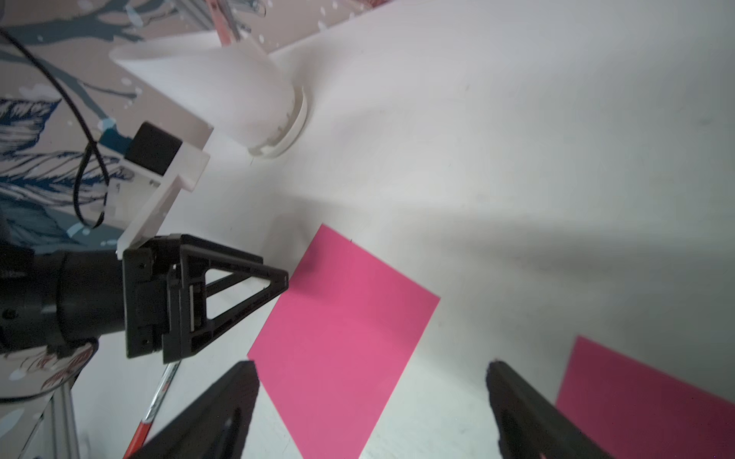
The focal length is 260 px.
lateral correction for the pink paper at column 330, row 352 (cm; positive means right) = -3
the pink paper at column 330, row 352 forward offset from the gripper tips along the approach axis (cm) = 8
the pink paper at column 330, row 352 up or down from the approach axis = down
